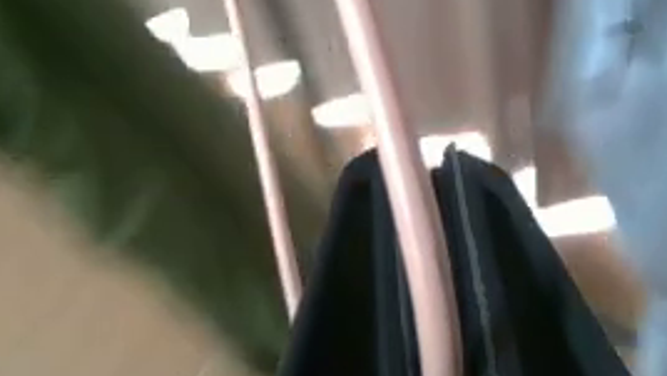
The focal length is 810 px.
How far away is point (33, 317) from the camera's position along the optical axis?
1491mm

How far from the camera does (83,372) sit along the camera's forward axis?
55.15 inches

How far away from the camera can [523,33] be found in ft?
3.475

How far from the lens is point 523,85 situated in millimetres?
1147

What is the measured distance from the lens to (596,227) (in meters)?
1.317

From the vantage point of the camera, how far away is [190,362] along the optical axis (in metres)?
1.359

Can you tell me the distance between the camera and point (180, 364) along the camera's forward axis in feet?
4.470

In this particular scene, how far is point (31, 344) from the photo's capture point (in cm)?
145.7
